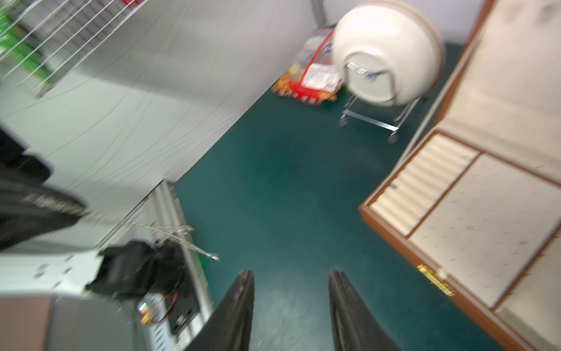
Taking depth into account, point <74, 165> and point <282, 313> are 0.59 metres apart.
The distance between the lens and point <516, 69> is 0.23 metres.
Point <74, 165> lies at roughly 0.48 metres from the camera.
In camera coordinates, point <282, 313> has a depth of 0.32 metres.
